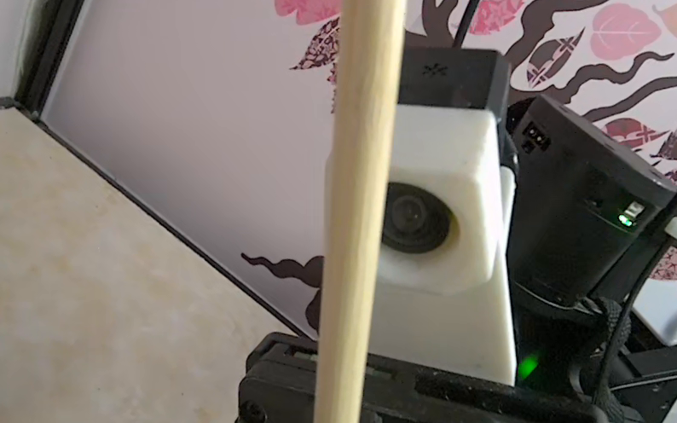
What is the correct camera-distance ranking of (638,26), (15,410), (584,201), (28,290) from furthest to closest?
(638,26) > (28,290) > (15,410) > (584,201)

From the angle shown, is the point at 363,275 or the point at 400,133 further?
the point at 400,133

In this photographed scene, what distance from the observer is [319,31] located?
2.352 feet

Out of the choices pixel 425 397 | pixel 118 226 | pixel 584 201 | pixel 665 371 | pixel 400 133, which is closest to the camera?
pixel 400 133

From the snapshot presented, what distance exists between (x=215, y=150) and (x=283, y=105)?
119mm

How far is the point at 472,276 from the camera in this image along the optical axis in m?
0.12

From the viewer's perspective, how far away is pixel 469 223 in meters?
0.11

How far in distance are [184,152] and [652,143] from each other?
587 millimetres

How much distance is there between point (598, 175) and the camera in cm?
19.1

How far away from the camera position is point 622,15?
0.63 meters

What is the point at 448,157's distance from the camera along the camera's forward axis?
107 mm

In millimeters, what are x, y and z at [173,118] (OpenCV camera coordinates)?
(-234, -122, 797)

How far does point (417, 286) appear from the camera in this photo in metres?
0.12

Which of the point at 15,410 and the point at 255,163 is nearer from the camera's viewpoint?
the point at 15,410

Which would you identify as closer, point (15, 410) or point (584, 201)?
point (584, 201)

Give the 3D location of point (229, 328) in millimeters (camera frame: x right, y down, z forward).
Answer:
(-130, 130, 667)

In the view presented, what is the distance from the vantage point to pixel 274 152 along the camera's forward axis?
30.45 inches

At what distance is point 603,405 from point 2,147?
69.3 centimetres

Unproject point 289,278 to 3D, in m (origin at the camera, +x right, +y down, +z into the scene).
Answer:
(-0.072, 0.090, 0.818)

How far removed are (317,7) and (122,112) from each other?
12.59 inches

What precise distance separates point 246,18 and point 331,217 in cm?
71.8

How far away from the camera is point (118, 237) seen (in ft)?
2.21

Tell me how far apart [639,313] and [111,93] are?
0.74 meters
